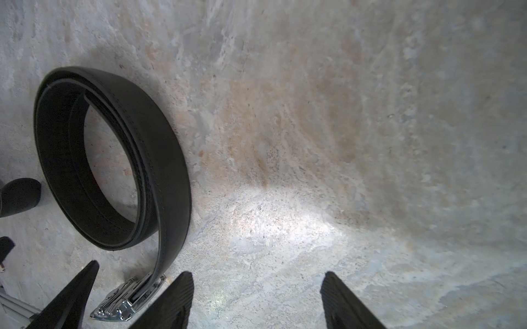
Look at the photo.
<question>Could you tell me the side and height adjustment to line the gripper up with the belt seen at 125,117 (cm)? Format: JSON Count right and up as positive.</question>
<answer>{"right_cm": -9, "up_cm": 6}</answer>
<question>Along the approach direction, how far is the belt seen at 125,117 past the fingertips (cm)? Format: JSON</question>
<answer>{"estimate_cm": 7}</answer>
